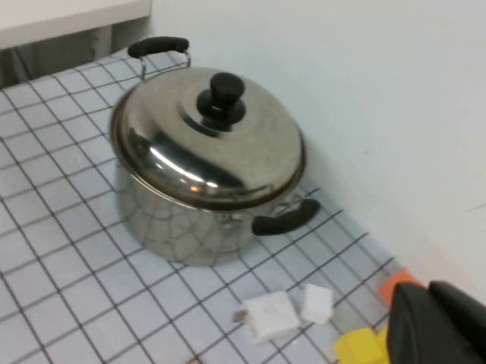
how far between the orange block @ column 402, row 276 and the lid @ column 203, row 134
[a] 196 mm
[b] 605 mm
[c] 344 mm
c
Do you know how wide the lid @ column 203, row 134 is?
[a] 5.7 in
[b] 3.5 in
a
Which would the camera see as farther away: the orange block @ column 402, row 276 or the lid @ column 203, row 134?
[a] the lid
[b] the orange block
b
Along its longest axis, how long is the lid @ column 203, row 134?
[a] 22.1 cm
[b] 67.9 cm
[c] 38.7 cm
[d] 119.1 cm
a
